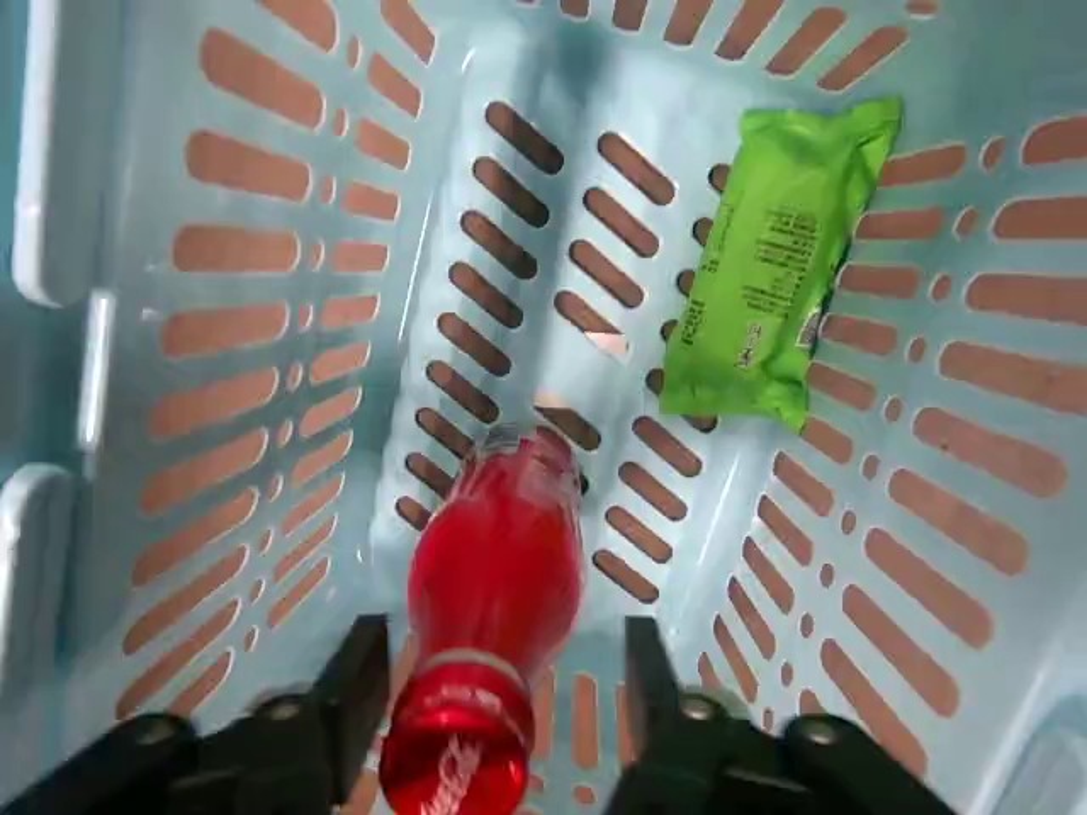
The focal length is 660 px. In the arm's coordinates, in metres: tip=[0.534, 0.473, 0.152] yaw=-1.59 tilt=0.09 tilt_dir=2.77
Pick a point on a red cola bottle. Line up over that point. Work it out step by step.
Red cola bottle: pixel (495, 595)
Spot straight below the gripper: (509, 640)
Offset right in the image ≈ -0.003 m
Offset up in the image ≈ 0.011 m
Image right, in the arm's axes = (cos(yaw), sin(yaw)) = (cos(-1.59), sin(-1.59)) = (-0.019, -1.000)
Image up, in the arm's axes = (-sin(yaw), cos(yaw)) = (1.000, -0.019)
Move = offset right * image right + offset up * image up = -0.003 * (-0.019, -1.000) + 0.011 * (1.000, -0.019) = (0.011, 0.003) m
Target = tip + move = (0.534, 0.473) + (0.011, 0.003) = (0.545, 0.476) m
Length of the move = sqrt(0.011^2 + 0.003^2) = 0.011 m
Lined up to begin with (within 0.02 m)? 0.011 < 0.02, so yes
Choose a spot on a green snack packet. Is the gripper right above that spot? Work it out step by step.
Green snack packet: pixel (773, 262)
Spot straight below the gripper: (509, 640)
Offset right in the image ≈ 0.086 m
Offset up in the image ≈ 0.089 m
Image right, in the arm's axes = (cos(yaw), sin(yaw)) = (cos(-1.59), sin(-1.59)) = (-0.019, -1.000)
Image up, in the arm's axes = (-sin(yaw), cos(yaw)) = (1.000, -0.019)
Move = offset right * image right + offset up * image up = 0.086 * (-0.019, -1.000) + 0.089 * (1.000, -0.019) = (0.087, -0.088) m
Target = tip + move = (0.534, 0.473) + (0.087, -0.088) = (0.621, 0.385) m
Length of the move = sqrt(0.087^2 + (-0.088)^2) = 0.124 m
Lined up (within 0.02 m)? 0.124 >= 0.02, so no
